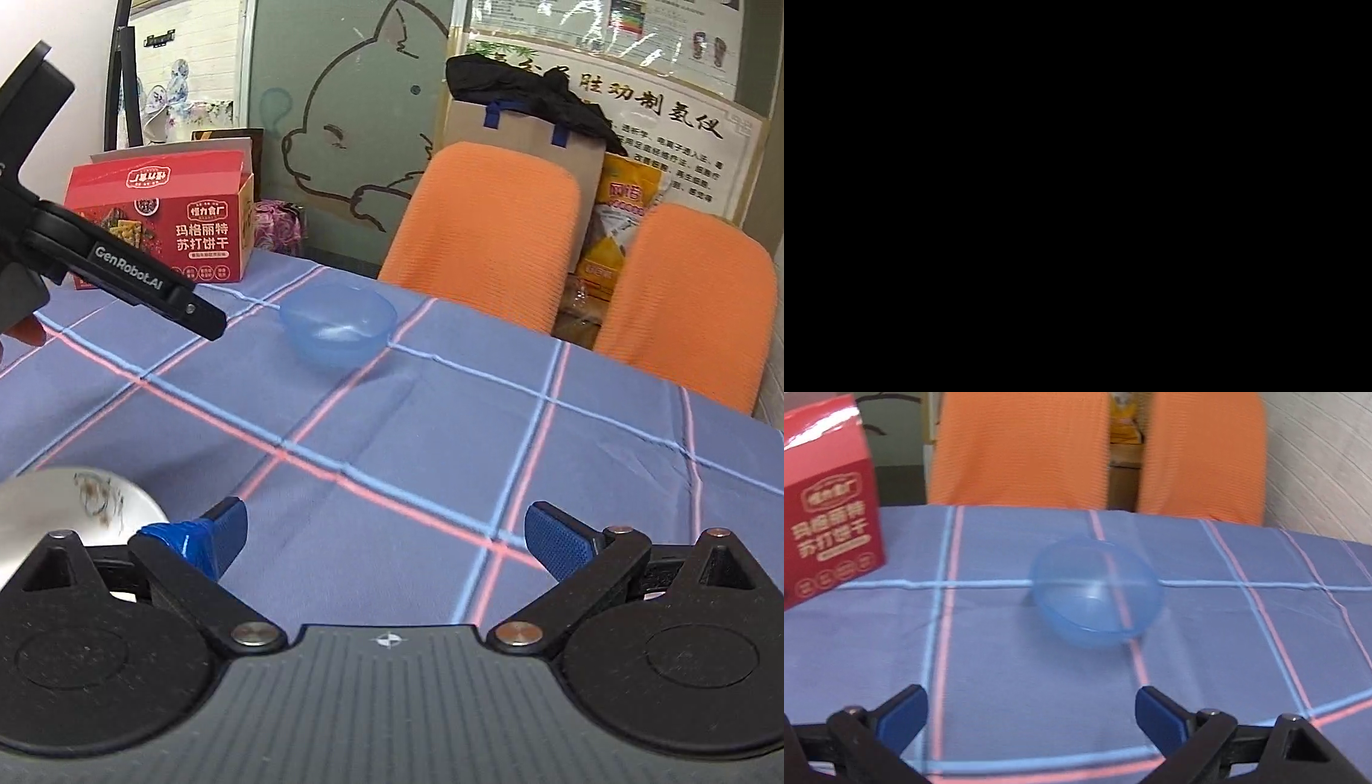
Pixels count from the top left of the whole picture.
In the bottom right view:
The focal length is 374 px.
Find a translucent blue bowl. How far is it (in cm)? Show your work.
Location: (1096, 593)
Edge pixels: (1030, 594), (1162, 589)
Apparent span = √((1162 − 1030)² + (594 − 589)²) = 132 px
Real span ≈ 10.2 cm
Distance from the camera = focal length × real span / apparent span = 374 × 10.2 / 132 = 28.9 cm
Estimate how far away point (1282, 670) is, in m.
0.280
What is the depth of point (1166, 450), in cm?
77.2
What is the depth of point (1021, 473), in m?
0.758
